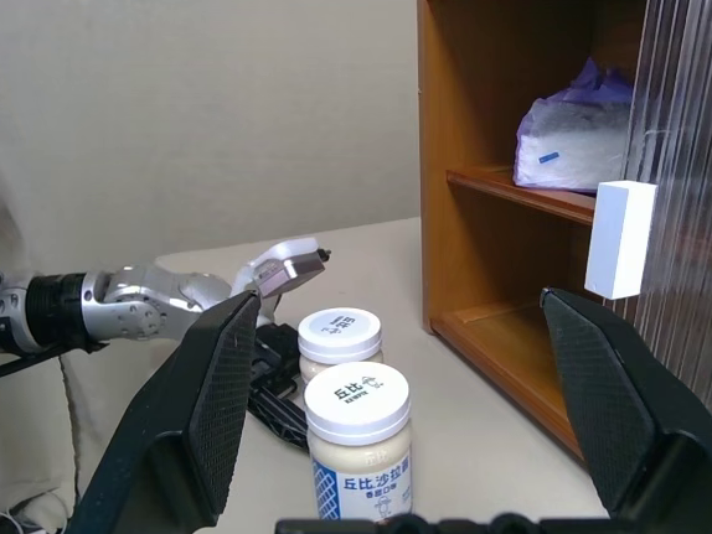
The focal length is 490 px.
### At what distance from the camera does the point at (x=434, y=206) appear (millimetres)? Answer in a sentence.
The depth of the point at (x=434, y=206) is 418 millimetres.

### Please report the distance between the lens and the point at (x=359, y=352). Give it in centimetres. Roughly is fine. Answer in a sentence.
The distance from the camera to the point at (x=359, y=352) is 30 centimetres.

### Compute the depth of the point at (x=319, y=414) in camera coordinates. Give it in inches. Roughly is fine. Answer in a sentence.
From where the picture was taken, the point at (x=319, y=414) is about 9 inches away.

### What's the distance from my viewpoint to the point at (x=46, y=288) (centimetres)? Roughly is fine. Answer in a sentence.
Measured from the camera, the point at (x=46, y=288) is 36 centimetres away.

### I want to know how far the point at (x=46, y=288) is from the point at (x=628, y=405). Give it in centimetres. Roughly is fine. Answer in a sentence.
The point at (x=46, y=288) and the point at (x=628, y=405) sit about 39 centimetres from each other.

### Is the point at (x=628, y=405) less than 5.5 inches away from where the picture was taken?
Yes.

